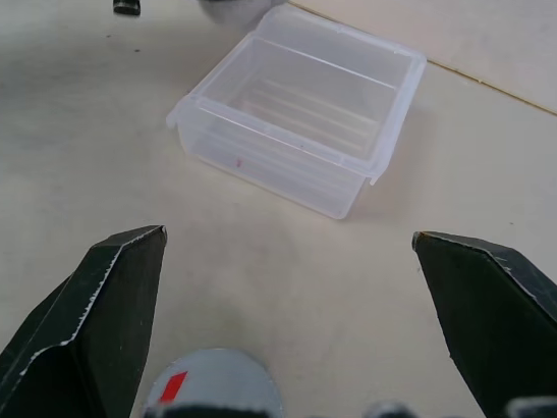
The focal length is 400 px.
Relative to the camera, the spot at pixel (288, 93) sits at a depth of 26.2 centimetres.
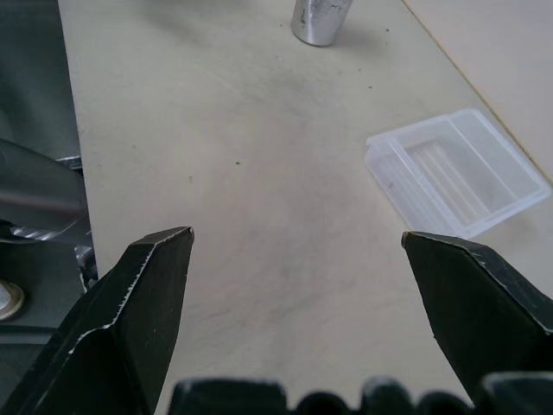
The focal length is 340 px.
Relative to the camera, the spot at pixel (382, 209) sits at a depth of 27.7 centimetres.
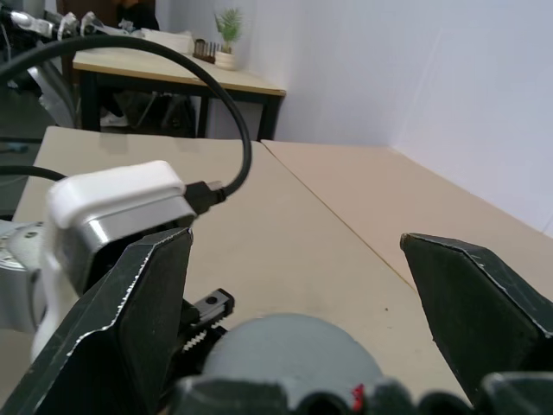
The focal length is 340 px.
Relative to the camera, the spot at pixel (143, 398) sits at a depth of 6.4 centimetres.
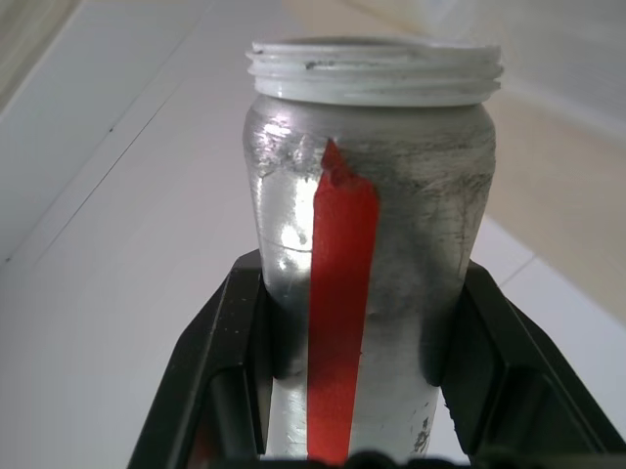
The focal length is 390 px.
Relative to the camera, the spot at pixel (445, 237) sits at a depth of 6.2 centimetres.
